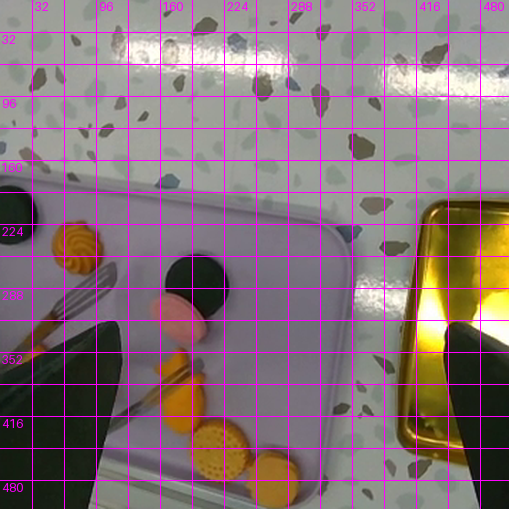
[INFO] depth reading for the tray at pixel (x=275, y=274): 15.5 inches
